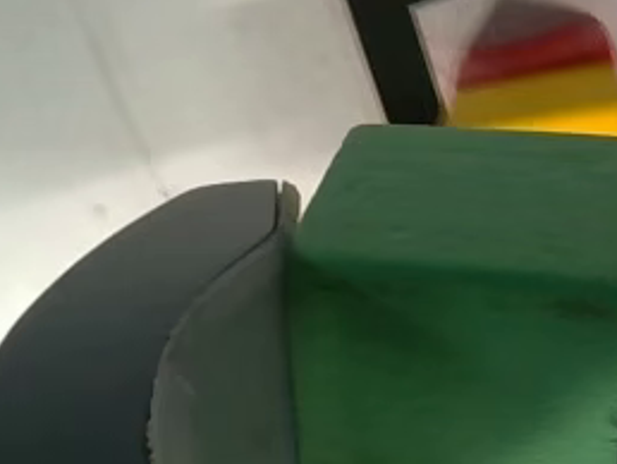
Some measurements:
- What distance is the point at (436,383) from the camera at in millimeters?
- 107 mm
- What distance is the point at (225,29) from the camera at in millimeters?
- 286 mm
- Give me the range from the camera to the point at (58,405). Give it in millimeters.
- 82 mm
- Judge whether the point at (386,300) lies more than 200 mm away from the camera.
- no
- camera distance: the point at (539,72) less than the point at (249,29)?
- yes
